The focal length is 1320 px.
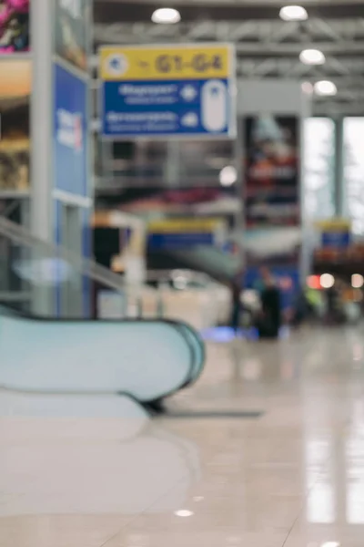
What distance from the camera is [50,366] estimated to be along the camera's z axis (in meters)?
12.1

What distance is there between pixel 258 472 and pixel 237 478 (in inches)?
11.3

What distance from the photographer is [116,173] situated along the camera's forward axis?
144 feet

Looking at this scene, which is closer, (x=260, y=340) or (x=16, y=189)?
(x=16, y=189)

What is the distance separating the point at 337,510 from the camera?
22.2ft

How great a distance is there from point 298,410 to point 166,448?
323cm

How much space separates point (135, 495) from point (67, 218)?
8.24 m

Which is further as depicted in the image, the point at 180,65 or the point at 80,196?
the point at 180,65

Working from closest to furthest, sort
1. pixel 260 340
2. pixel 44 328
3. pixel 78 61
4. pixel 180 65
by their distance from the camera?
pixel 44 328
pixel 78 61
pixel 180 65
pixel 260 340

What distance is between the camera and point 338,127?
66250 millimetres

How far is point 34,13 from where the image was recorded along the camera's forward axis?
45.1 ft

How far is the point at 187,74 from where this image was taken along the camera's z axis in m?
19.9

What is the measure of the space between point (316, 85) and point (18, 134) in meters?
28.6

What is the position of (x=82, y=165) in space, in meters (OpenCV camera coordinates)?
(-1.17, -1.27, 15.62)

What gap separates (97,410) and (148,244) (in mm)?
29576

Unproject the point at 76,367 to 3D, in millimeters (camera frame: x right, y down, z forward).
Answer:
(-958, 858, 12070)

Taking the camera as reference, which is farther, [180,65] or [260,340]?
[260,340]

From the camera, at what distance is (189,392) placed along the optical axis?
14258 millimetres

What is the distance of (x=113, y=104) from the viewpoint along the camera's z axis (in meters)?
20.0

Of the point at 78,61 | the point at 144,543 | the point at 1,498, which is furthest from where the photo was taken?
the point at 78,61

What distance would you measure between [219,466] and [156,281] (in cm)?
2628

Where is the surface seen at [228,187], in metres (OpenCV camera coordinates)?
(1.46, -2.69, 41.41)

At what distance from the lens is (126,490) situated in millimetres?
7375
